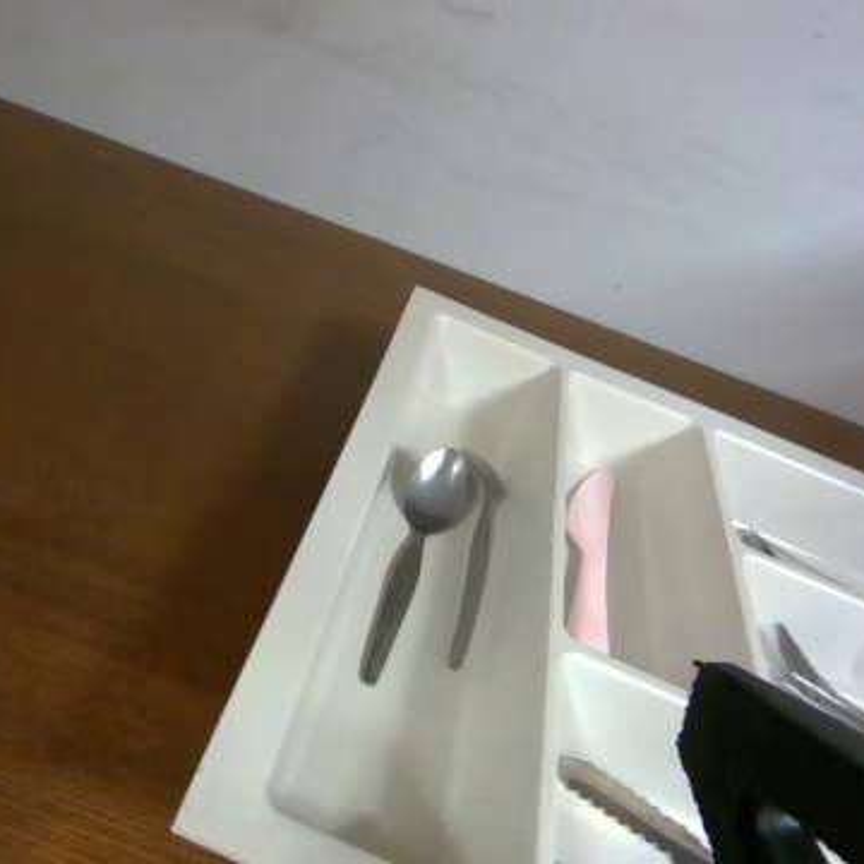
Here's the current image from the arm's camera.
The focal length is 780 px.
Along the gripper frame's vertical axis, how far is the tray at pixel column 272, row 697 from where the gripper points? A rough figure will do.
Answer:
Down by 6 cm.
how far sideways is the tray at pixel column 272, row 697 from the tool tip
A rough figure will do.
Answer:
Left by 1 cm.
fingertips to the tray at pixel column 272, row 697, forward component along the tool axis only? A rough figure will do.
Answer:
6 cm.
